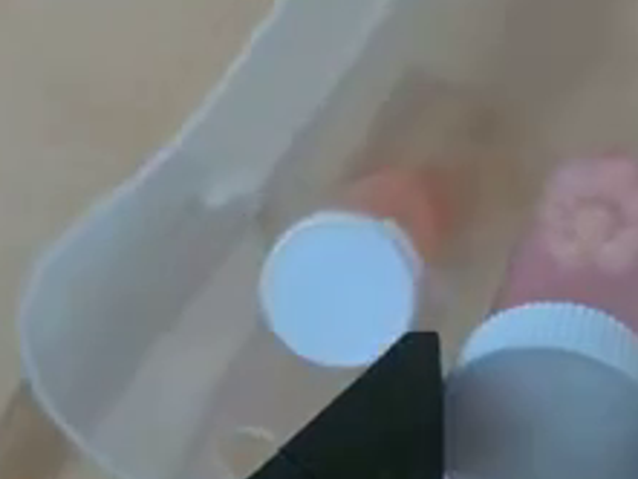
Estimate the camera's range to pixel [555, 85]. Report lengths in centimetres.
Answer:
22.1 cm
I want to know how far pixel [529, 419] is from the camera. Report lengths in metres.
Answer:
0.092 m
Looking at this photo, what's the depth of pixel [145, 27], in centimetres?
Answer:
24.1 cm
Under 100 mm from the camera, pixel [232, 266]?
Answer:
no
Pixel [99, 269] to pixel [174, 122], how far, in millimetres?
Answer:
45 mm
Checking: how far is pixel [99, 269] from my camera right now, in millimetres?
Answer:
259 mm
